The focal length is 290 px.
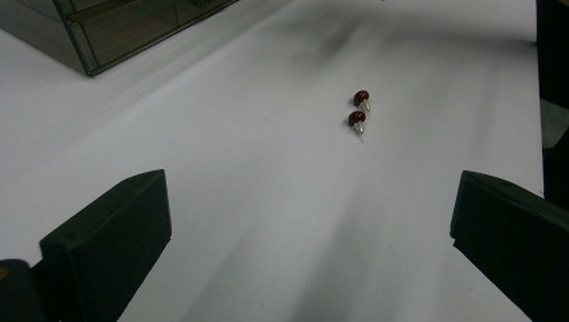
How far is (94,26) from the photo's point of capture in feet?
0.562

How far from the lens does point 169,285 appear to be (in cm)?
11.9

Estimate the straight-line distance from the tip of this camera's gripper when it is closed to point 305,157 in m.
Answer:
0.060

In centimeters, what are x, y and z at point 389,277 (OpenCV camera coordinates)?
(4.9, 5.4, 13.5)

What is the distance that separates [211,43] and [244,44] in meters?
0.026

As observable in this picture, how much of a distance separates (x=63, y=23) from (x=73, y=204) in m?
0.103

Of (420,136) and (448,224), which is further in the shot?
(420,136)

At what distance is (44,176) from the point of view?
14.1cm

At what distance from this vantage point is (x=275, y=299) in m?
0.122

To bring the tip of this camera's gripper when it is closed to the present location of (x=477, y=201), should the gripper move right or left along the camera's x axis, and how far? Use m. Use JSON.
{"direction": "right", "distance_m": 0.041}

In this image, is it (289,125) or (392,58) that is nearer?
(289,125)

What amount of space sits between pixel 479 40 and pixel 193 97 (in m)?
0.306

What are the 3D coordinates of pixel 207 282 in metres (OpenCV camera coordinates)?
(-0.032, 0.051, 0.122)

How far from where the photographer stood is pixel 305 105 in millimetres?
201

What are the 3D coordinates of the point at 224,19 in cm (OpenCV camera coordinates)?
(-5.2, -12.4, 25.4)

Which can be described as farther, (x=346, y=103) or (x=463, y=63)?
(x=463, y=63)

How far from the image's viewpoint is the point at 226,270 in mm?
126

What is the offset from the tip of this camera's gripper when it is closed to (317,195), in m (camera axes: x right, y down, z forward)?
(0.008, 0.011, 0.044)

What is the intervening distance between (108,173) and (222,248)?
2.79 inches

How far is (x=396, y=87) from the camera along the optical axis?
0.758 feet

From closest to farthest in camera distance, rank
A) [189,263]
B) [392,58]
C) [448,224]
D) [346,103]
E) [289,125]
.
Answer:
[189,263]
[448,224]
[289,125]
[346,103]
[392,58]

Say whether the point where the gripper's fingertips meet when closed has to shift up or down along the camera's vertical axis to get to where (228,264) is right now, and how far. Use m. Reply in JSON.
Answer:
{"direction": "down", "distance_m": 0.038}

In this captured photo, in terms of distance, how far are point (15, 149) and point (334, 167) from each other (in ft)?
0.553

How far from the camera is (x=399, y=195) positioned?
0.543 feet

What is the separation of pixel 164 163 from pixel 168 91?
5.8cm

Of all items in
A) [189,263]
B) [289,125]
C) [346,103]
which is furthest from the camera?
[346,103]

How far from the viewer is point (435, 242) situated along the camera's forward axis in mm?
150
